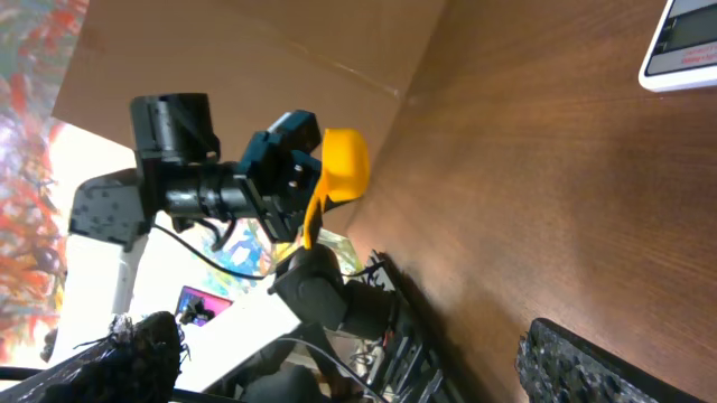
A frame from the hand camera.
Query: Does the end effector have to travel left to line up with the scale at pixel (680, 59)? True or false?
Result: False.
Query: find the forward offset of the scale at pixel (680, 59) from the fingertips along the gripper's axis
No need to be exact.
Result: About 16 centimeters.
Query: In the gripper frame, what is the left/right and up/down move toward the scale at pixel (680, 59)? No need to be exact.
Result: Right 20 centimeters and up 6 centimeters.
